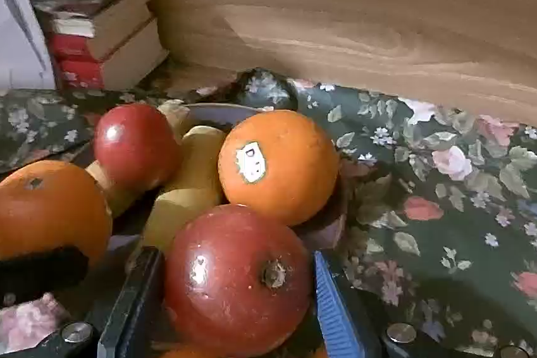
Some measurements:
1. The floral cloth seen at (490, 231): which way does the red apple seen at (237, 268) have to move to get there, right or left?
Right.
2. Is the red apple narrow enough for fingers limited to a 20 mm opening? Answer yes or no.
No.
3. In this wrist-camera image, is the floral cloth seen at (490, 231) farther from the camera than the red apple or closer to it?
Farther.
